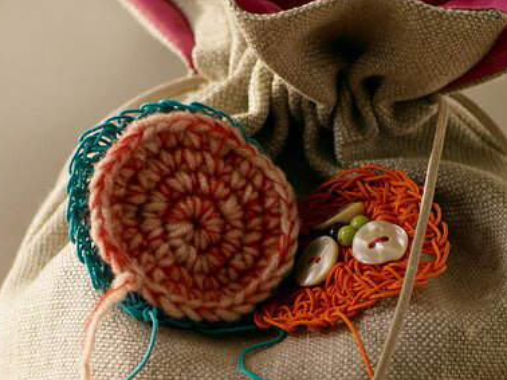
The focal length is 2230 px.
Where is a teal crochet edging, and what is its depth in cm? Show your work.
Pixel: (83, 218)
Opposite edges: (113, 118), (148, 318)
Span in the image = sqrt((148 - 113)**2 + (318 - 118)**2) = 203 px
True span ~ 6.0 cm
Distance from the camera = focal length * true span / span in the image = 2230 * 6.0 / 203 = 65.9 cm
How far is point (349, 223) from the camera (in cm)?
67.7
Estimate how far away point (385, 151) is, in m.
0.703
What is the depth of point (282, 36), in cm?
66.6
